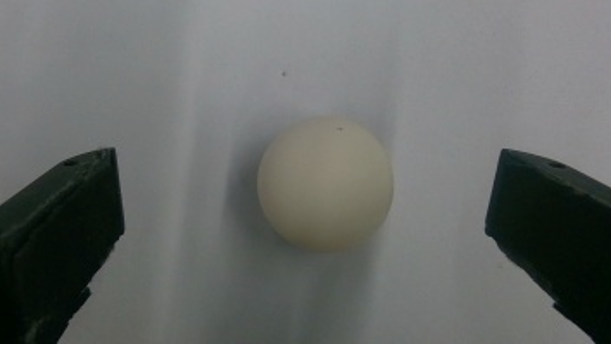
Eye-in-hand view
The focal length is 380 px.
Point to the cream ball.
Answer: [325, 184]
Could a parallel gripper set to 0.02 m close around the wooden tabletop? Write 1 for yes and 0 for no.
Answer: I can't answer that: there isn't a wooden tabletop in the photo.
